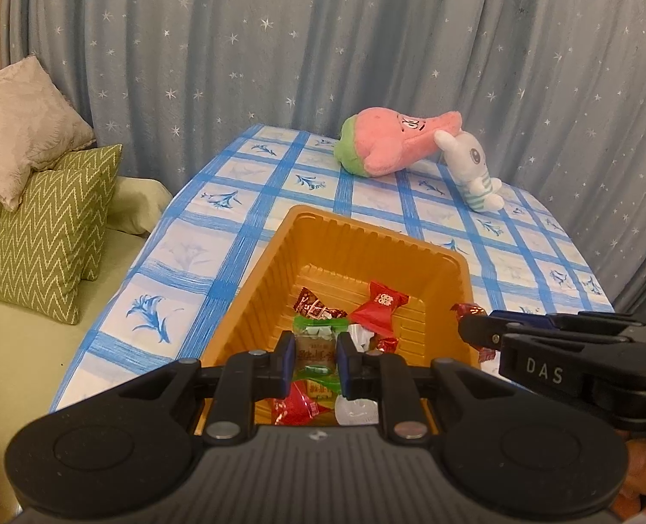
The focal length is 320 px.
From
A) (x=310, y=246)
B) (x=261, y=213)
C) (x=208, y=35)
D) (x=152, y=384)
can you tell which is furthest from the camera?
(x=208, y=35)

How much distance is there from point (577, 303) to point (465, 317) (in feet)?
1.420

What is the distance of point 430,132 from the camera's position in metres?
0.531

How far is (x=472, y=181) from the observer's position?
539mm

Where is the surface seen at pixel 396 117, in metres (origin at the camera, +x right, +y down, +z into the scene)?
(0.141, -0.274, 0.551)

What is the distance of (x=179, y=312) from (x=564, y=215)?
3.605 feet

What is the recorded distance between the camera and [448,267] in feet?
1.161

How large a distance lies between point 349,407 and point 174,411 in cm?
18.6

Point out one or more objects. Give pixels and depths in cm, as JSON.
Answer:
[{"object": "green-wrapped candy", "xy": [315, 354], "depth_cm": 14.0}]

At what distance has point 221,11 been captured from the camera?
0.583m

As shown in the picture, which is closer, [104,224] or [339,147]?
[339,147]

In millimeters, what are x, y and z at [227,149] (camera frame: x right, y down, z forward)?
(-192, -228, 598)

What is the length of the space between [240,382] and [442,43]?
0.768m

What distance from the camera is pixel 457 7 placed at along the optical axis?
1.607 ft

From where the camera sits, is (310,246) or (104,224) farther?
(104,224)

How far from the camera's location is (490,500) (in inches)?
1.45

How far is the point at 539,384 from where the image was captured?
0.103 metres

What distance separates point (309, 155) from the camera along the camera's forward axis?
2.095 feet
